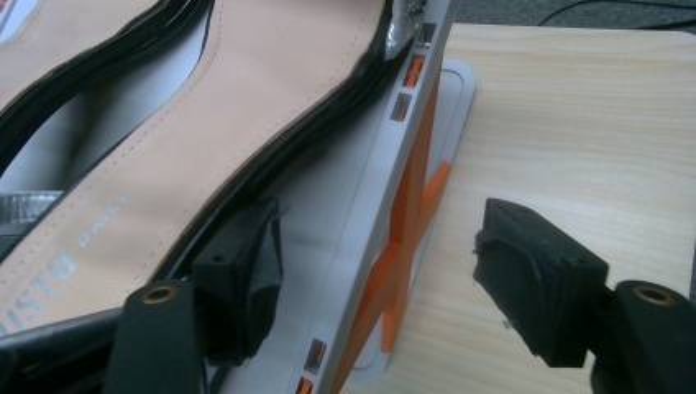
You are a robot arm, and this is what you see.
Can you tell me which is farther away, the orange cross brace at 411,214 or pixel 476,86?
Pixel 476,86
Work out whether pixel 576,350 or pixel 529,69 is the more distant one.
Pixel 529,69
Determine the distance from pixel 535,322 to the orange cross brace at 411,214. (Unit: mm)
100 mm
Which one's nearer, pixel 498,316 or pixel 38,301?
Pixel 38,301
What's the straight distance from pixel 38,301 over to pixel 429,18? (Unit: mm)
153 mm
